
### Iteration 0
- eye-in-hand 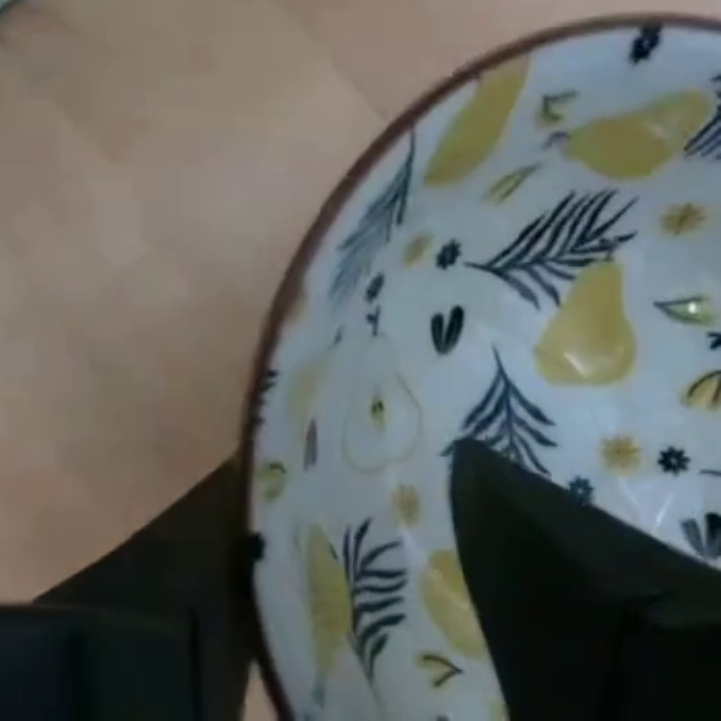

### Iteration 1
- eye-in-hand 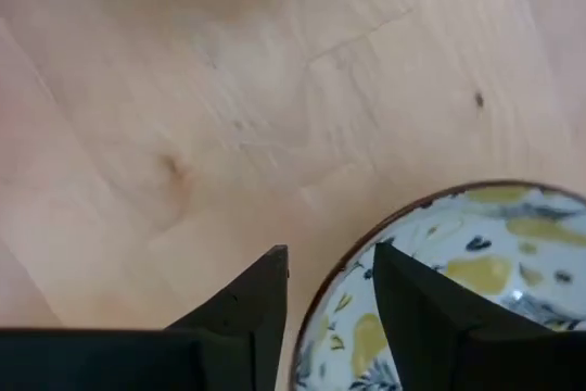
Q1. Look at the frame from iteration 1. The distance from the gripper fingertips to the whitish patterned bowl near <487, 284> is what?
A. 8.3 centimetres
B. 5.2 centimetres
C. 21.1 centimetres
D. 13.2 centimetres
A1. A.

